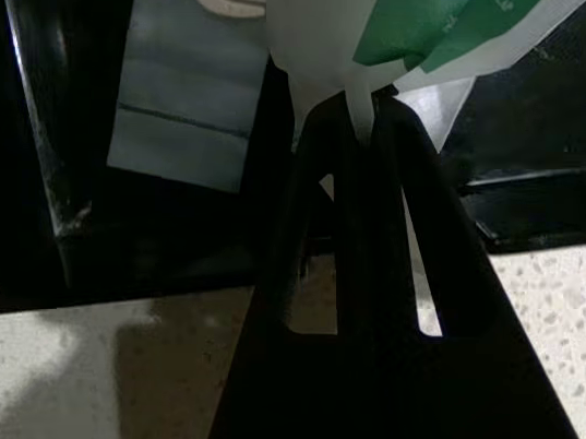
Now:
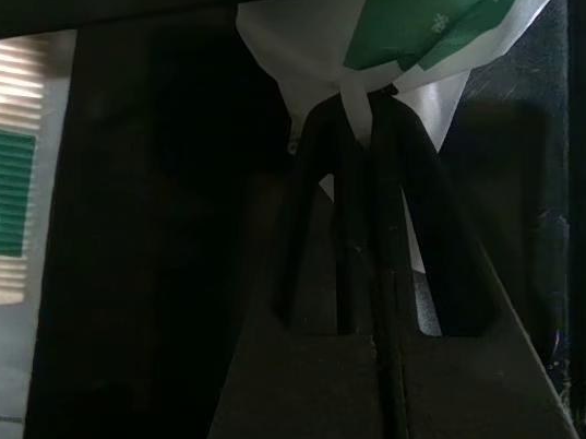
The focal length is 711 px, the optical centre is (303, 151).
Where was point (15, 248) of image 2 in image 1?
out of view
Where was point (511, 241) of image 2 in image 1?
out of view
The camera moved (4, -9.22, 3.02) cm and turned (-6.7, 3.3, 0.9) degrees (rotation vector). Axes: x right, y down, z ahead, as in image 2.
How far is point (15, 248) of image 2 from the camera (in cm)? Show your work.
Same point in image 1: out of view, so can't triangulate
Depth by eye ≈ 15.2 cm
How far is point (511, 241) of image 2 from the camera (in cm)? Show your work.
Same point in image 1: out of view, so can't triangulate
Depth by eye ≈ 15.9 cm
